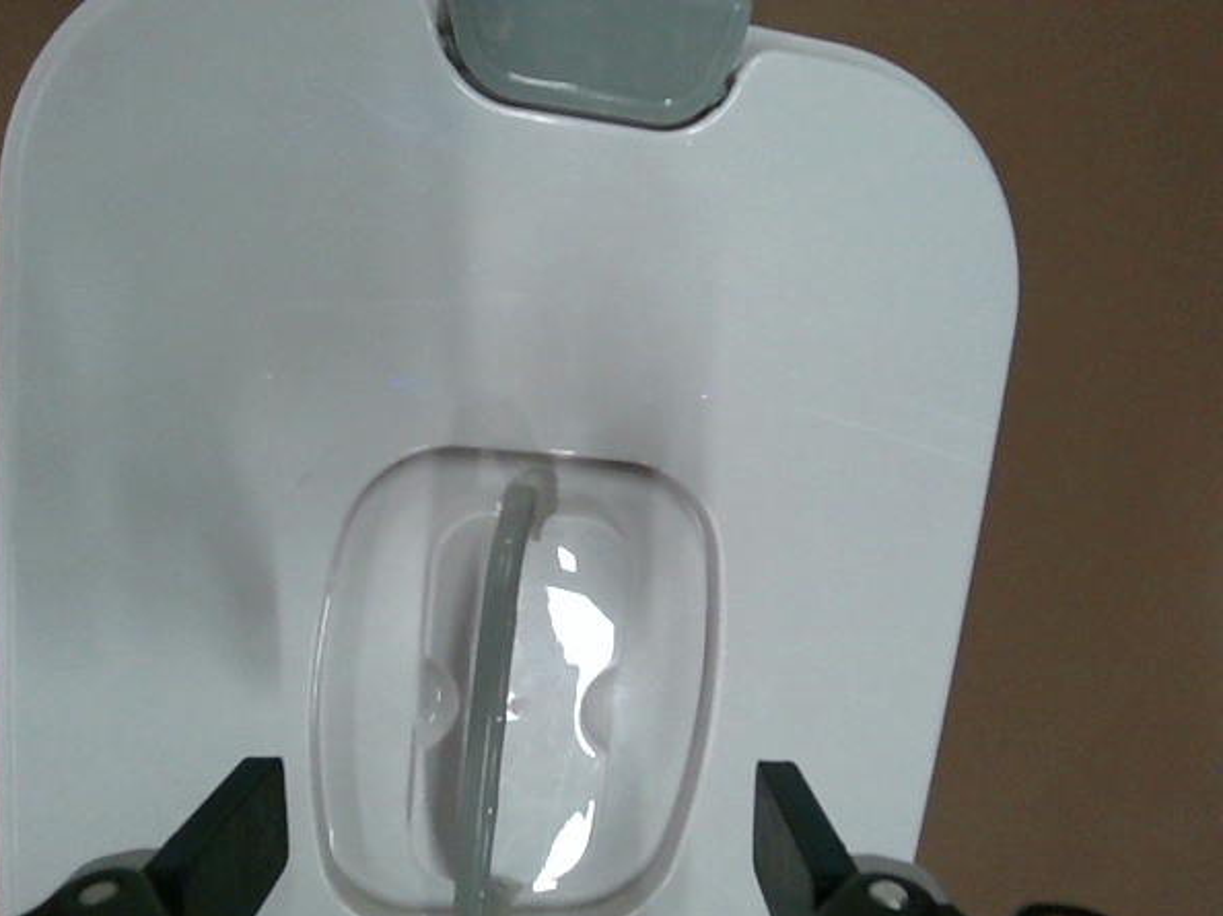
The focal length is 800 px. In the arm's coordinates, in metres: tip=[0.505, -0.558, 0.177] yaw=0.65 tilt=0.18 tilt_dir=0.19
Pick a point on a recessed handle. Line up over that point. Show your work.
Recessed handle: at (493, 721)
Spot straight below the gripper: (508, 740)
Error right in the image ~ -0.004 m
Error up in the image ~ 0.006 m
Image right, in the arm's axes = (cos(yaw), sin(yaw)) = (cos(0.65), sin(0.65)) = (0.796, 0.605)
Image up, in the arm's axes = (-sin(yaw), cos(yaw)) = (-0.605, 0.796)
Move = error right * image right + error up * image up = -0.004 * (0.796, 0.605) + 0.006 * (-0.605, 0.796) = (-0.007, 0.002) m
Goal = tip + move = (0.505, -0.558) + (-0.007, 0.002) = (0.498, -0.556) m
Length of the move = sqrt((-0.007)**2 + 0.002**2) = 0.007 m
Already lined up (within 0.02 m)? 0.007 < 0.02, so yes
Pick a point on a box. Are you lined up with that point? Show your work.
Box: at (215, 412)
Spot straight below the gripper: (508, 740)
Error right in the image ~ -0.062 m
Error up in the image ~ 0.081 m
Image right, in the arm's axes = (cos(yaw), sin(yaw)) = (cos(0.65), sin(0.65)) = (0.796, 0.605)
Image up, in the arm's axes = (-sin(yaw), cos(yaw)) = (-0.605, 0.796)
Move = error right * image right + error up * image up = -0.062 * (0.796, 0.605) + 0.081 * (-0.605, 0.796) = (-0.098, 0.027) m
Goal = tip + move = (0.505, -0.558) + (-0.098, 0.027) = (0.407, -0.531) m
Length of the move = sqrt((-0.098)**2 + 0.027**2) = 0.102 m
Lined up (within 0.02 m)? 0.102 >= 0.02, so no
